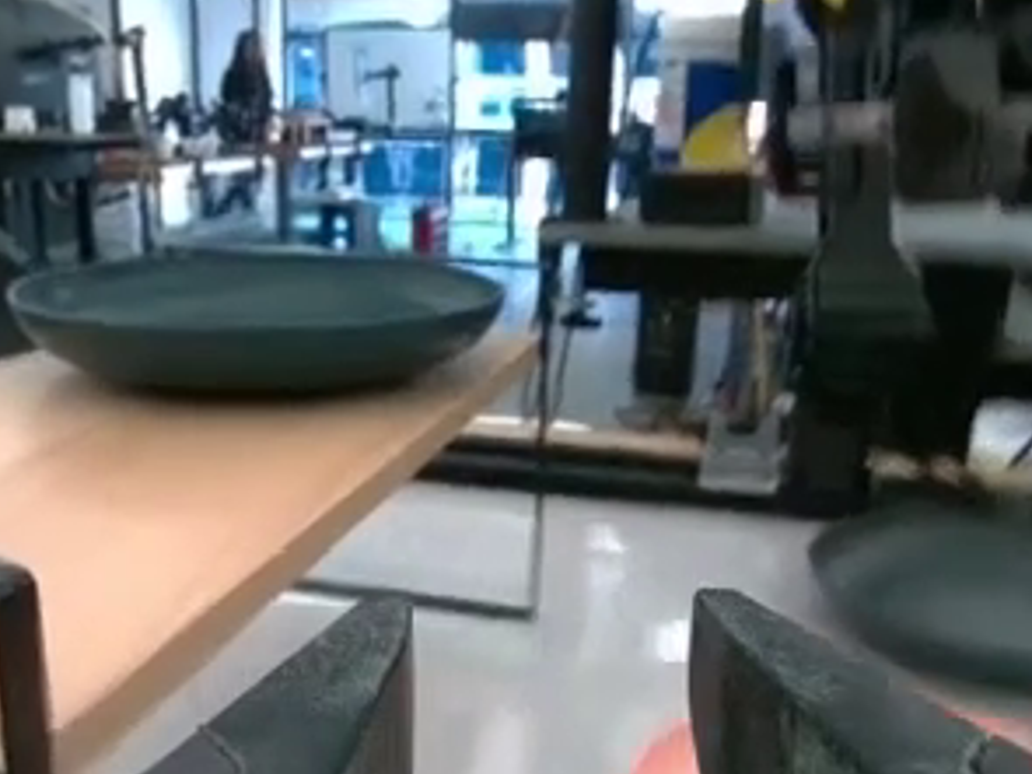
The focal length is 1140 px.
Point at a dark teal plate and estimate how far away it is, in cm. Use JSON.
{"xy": [295, 330], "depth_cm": 37.0}
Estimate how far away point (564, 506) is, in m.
0.74
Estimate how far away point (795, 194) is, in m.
0.45
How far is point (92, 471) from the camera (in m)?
0.33
